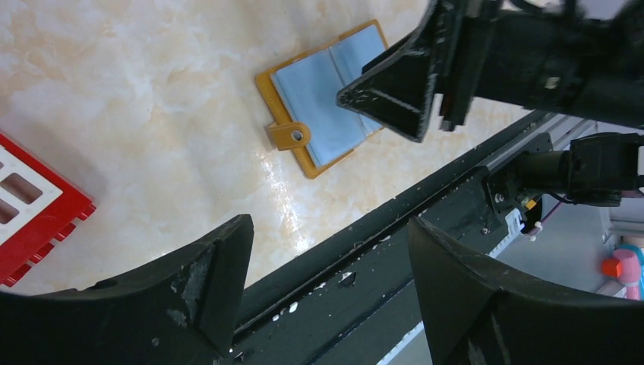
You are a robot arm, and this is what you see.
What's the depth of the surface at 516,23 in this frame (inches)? 7.6
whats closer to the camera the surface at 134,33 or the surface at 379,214 surface at 134,33
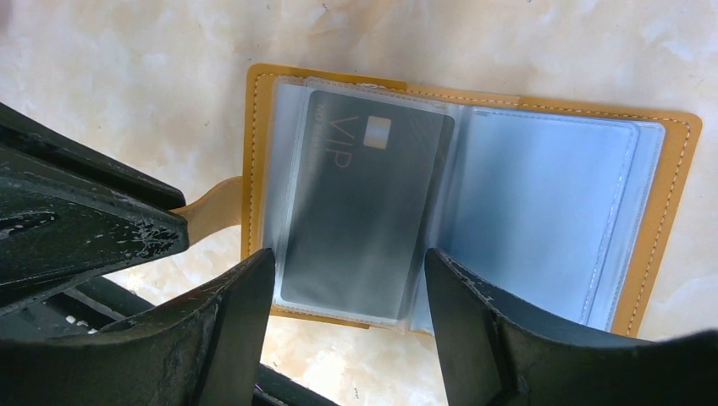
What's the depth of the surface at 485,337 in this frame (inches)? 3.2
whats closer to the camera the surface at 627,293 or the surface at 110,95 surface at 627,293
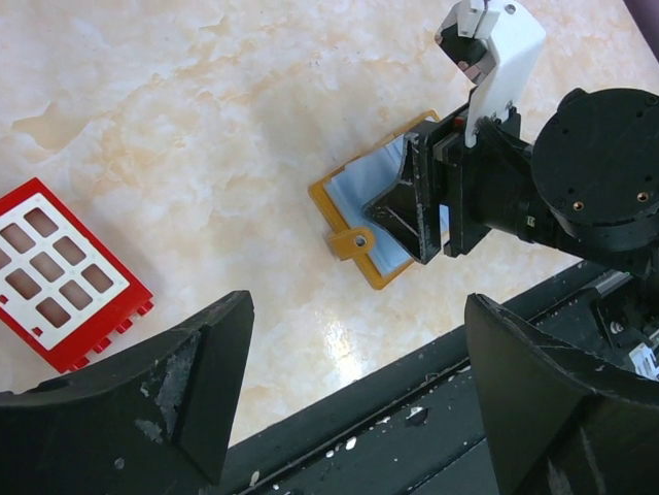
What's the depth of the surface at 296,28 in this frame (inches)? 15.3
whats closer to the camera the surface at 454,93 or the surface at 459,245 surface at 459,245
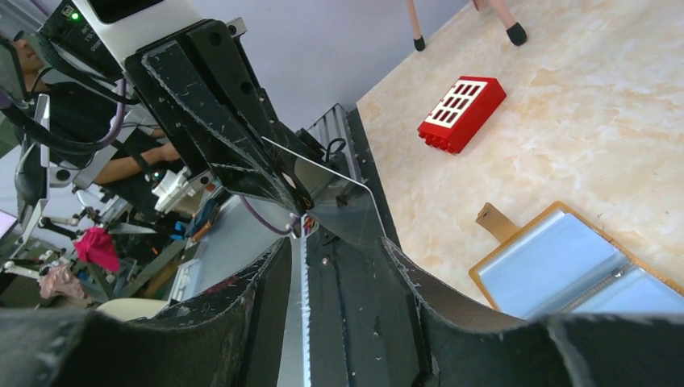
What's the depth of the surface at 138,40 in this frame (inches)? 7.9
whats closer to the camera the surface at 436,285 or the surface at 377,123 surface at 436,285
